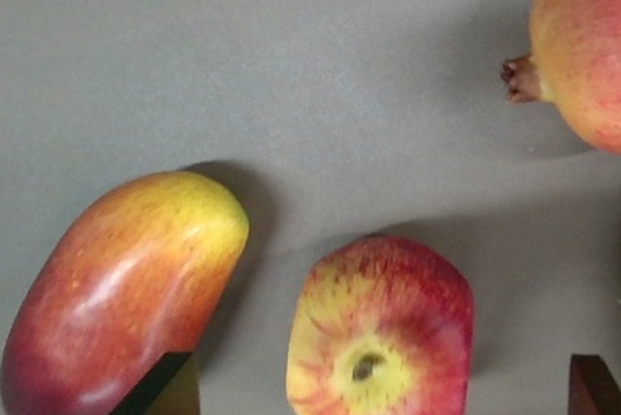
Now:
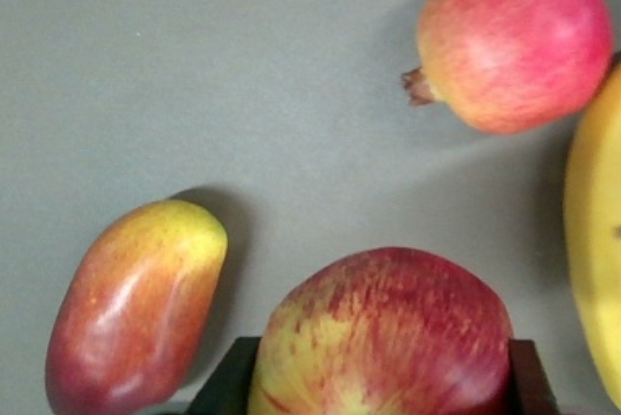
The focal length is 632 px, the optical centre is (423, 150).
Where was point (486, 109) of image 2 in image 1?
[619, 120]
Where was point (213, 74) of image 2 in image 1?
[260, 27]
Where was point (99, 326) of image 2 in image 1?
[78, 317]
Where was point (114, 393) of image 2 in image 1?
[83, 399]
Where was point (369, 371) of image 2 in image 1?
moved
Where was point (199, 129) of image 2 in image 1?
[232, 91]
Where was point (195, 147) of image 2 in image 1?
[224, 112]
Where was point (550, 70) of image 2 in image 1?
out of view
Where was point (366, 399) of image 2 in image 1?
moved
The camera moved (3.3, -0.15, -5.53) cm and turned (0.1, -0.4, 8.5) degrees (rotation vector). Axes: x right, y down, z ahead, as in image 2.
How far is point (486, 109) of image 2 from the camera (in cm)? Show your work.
Same point in image 1: (619, 120)
Lens distortion: small
With the camera's turn undone = (619, 120) rotated by (-0.1, 0.4, -8.5) degrees = (617, 92)
Parallax in x = 617 - 486 = 131 px
Pixels from centre = 617 - 423 = 194 px
Depth = (focal length * move right - pixels from centre * move ahead) / parallax = (632 * 3.3 - 194 * (-5.53)) / 131 = (2085.6 - (-1072.82)) / 131 = 3158.42 / 131 = 24.1 cm
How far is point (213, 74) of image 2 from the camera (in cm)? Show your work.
Same point in image 1: (260, 27)
Lens distortion: small
With the camera's turn undone = (260, 27) rotated by (-0.1, 0.4, -8.5) degrees = (248, 53)
Parallax in x = 248 - 213 = 35 px
Pixels from centre = 248 - 423 = -175 px
Depth = (focal length * move right - pixels from centre * move ahead) / parallax = (632 * 3.3 - (-175) * (-5.53)) / 35 = (2085.6 - 967.75) / 35 = 1117.85 / 35 = 31.9 cm
